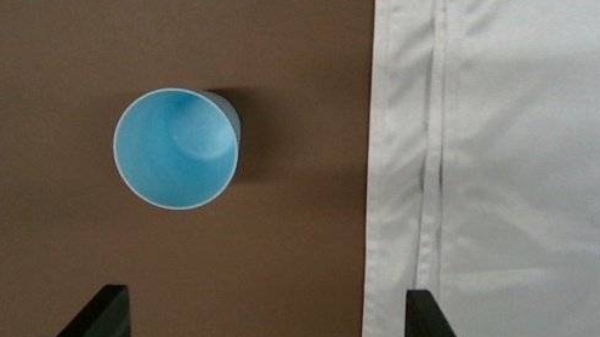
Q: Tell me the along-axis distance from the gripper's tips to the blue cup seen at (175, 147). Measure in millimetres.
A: 204 millimetres
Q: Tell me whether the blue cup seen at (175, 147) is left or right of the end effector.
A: left
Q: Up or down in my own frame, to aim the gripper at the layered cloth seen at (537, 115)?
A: up
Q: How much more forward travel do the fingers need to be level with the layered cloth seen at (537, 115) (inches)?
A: 7.8 inches
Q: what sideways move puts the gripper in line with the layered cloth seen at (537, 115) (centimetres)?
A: right by 19.2 centimetres
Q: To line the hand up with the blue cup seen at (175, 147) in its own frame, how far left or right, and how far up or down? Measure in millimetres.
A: left by 85 millimetres / up by 33 millimetres
